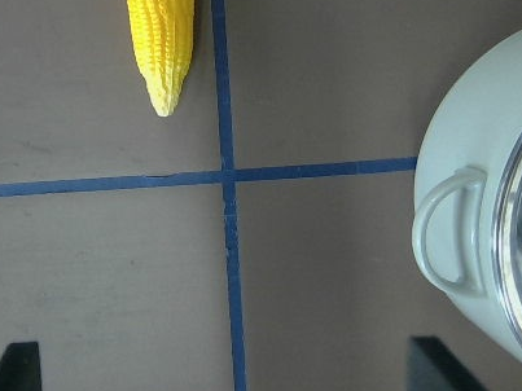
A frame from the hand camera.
Sideways direction to move the gripper away from the pot at 498,223?
Options: left | right
left

Would a 350 millimeters advance of the gripper push its fingertips past the spot where they're even with the pot at 498,223?
Options: Yes | No
Yes

